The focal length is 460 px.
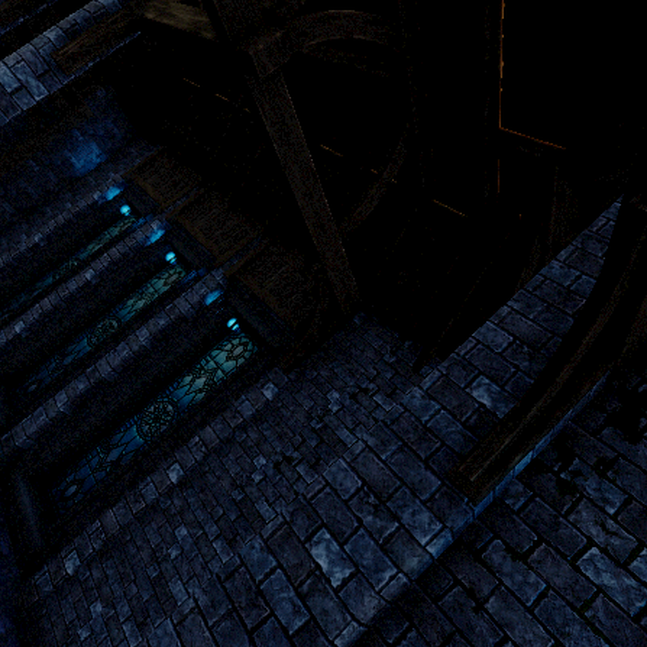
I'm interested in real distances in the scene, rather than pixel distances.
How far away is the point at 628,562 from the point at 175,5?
6868 millimetres

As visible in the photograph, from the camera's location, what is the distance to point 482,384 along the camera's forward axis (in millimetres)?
3219

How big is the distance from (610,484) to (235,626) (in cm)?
248

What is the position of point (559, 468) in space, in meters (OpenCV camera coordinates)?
(1.55, 0.96, 3.05)

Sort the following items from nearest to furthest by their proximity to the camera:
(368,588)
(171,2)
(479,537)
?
(368,588) < (479,537) < (171,2)

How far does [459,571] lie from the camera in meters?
2.87

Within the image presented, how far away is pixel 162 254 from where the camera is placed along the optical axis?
1092 cm

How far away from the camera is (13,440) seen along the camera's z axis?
28.0 ft

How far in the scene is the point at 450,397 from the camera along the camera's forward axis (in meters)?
3.23

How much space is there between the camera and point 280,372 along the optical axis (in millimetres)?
7722

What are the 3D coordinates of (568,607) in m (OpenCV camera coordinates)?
(1.39, 1.62, 2.62)

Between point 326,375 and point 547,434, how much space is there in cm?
475

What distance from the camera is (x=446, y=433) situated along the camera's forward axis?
3092 millimetres

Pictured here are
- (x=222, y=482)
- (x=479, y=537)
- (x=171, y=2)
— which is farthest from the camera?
(x=222, y=482)

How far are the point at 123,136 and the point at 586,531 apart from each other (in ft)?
50.2

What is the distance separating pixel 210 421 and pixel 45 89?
535 centimetres

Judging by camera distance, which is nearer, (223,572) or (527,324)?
(223,572)

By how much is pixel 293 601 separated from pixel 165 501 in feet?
16.2

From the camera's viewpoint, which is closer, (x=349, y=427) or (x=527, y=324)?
(x=527, y=324)

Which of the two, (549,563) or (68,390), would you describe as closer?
(549,563)

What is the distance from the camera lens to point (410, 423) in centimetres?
320

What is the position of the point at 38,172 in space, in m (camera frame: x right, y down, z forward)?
(-8.16, -4.28, 13.19)

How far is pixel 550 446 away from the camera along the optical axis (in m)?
3.14
